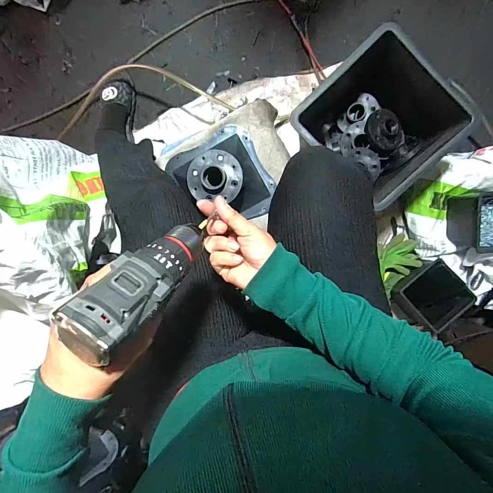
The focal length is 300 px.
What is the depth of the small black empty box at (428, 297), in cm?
74.7
